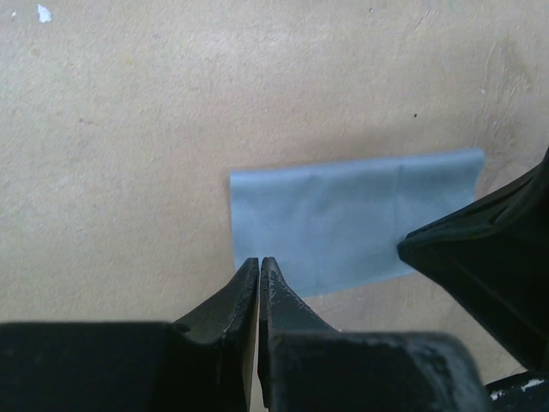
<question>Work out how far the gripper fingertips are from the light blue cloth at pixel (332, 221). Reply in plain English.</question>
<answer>Approximately 2 inches.</answer>
